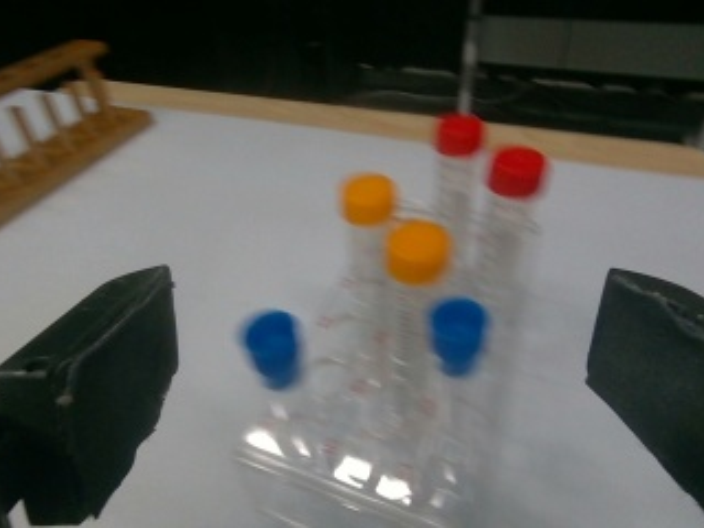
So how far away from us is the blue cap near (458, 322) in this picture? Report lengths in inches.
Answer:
5 inches.
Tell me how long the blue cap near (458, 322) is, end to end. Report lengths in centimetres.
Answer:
2 centimetres.
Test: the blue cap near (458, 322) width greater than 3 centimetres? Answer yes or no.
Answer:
No.
